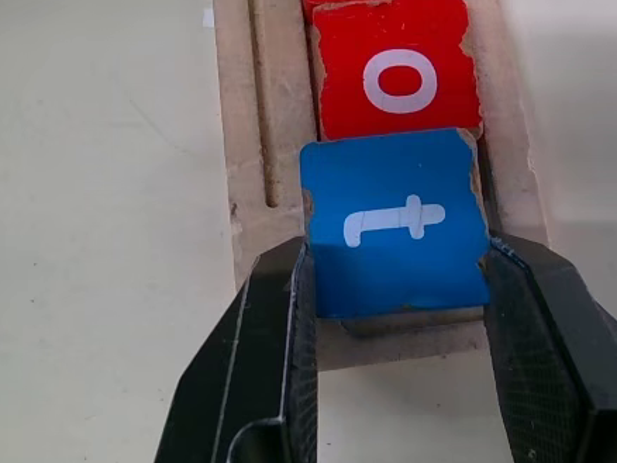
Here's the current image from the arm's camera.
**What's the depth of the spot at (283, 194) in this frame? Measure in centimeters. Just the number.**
11.1

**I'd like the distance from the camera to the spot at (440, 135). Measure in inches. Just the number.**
3.7

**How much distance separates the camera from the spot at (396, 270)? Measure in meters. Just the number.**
0.091

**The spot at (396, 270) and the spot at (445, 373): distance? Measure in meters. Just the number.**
0.028

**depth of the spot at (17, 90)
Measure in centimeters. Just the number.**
12.6

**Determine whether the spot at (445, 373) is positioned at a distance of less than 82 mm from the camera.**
No

